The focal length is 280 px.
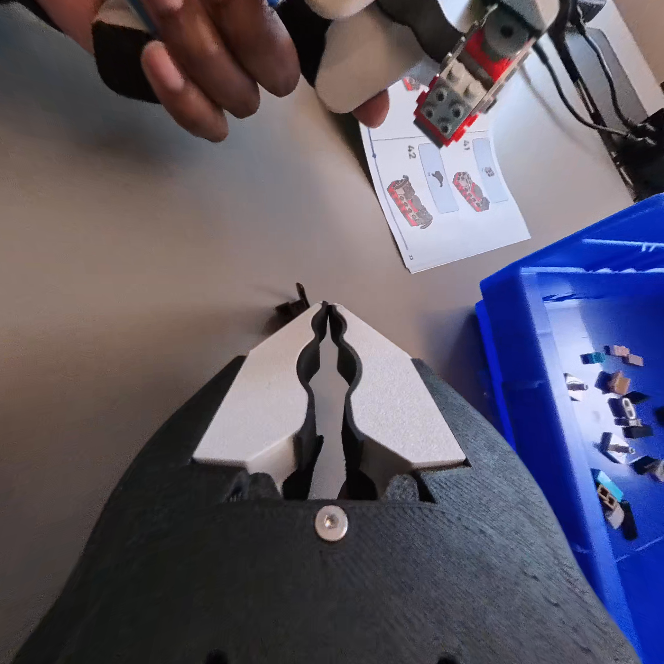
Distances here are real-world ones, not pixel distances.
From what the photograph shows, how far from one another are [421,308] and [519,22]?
13.1 centimetres

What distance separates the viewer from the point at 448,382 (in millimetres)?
184

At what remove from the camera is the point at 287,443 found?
6.8cm

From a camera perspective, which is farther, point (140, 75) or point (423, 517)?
point (140, 75)

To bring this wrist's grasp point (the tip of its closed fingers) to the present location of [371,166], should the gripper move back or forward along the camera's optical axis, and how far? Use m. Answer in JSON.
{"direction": "forward", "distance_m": 0.045}

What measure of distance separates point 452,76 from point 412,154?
0.420 feet

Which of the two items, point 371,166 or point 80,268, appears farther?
point 371,166

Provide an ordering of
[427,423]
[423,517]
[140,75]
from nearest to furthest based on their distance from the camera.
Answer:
[423,517] < [427,423] < [140,75]

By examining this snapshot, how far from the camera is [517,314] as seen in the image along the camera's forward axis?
0.150m

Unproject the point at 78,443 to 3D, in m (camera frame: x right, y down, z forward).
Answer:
(-0.114, 0.050, 0.125)

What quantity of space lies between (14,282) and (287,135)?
0.172 m

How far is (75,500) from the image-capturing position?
0.395 feet

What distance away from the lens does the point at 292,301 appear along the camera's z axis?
0.545ft

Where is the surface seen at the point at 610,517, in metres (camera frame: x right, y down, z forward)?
(0.187, 0.125, 0.187)

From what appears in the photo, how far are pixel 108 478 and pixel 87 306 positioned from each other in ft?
0.268

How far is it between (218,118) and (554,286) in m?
0.218

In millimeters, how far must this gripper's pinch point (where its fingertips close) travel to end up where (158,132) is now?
145

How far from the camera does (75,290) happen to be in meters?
0.137

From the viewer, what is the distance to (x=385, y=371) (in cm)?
9.1

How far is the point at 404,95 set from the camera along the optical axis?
20.2cm

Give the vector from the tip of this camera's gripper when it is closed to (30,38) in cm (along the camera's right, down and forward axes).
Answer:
(-16.6, -14.8, 0.1)

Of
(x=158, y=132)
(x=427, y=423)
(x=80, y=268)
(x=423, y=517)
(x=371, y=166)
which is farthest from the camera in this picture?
(x=371, y=166)

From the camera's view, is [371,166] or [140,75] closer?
[140,75]

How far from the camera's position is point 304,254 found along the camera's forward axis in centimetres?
17.5

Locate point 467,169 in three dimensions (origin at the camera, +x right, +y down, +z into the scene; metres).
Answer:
(0.110, -0.132, 0.227)

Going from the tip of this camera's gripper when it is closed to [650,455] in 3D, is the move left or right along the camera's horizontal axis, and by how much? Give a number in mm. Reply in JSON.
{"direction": "right", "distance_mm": 250}

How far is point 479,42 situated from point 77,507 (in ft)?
0.783
